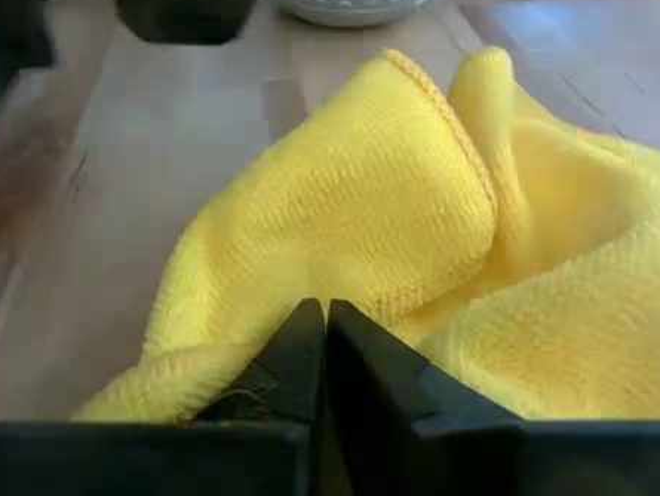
| pixel <381, 242> observed depth (mm) | 114 |
| pixel <453, 302> camera range (mm) | 120 |
| Distance (pixel <513, 180>, pixel <292, 284>) (mm) | 64 |
| distance pixel <464, 162> to pixel <453, 302> (mm) | 34 |
| pixel <617, 118> distance to camera (mm) | 196 |
| pixel <513, 180> camera range (mm) | 129 |
| pixel <617, 118> / pixel <381, 242> distance (mm) | 138 |
| pixel <464, 162> depth value (mm) | 118 |
